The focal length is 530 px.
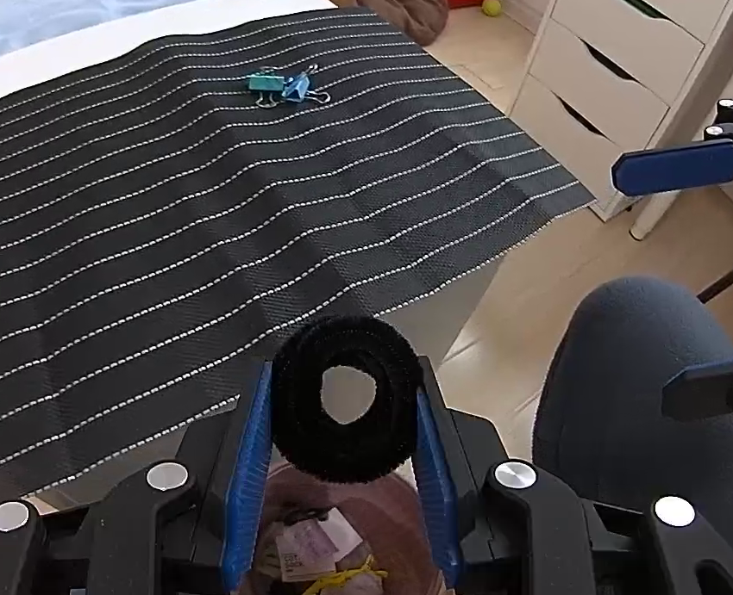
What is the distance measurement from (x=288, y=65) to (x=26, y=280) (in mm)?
257

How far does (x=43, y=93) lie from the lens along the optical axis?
32.7 cm

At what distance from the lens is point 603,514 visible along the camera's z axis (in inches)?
3.03

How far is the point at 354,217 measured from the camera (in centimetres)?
30.6

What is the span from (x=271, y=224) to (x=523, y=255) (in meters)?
0.804

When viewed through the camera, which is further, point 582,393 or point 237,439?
point 582,393

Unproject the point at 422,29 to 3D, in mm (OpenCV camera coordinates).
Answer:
(167, -748, 1354)

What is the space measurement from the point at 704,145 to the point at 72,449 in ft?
0.949

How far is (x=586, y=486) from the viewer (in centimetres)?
30.8

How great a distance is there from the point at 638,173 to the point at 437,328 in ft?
0.981

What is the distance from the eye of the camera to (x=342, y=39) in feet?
1.381

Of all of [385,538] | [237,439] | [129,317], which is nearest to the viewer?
[237,439]

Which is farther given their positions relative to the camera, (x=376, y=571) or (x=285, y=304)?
(x=376, y=571)

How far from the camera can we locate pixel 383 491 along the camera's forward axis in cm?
53.3

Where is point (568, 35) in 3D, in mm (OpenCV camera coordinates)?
(429, -532, 950)

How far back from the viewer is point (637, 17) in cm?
80.4

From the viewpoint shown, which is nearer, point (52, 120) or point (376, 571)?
point (52, 120)

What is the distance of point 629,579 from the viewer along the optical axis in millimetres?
67

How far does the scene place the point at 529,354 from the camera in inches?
34.67

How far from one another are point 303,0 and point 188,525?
509 millimetres

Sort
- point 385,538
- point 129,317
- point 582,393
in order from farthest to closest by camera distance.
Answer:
point 385,538 → point 582,393 → point 129,317

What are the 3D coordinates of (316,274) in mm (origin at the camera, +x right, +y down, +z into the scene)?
(-26, -12, 277)

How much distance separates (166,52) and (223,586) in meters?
0.403
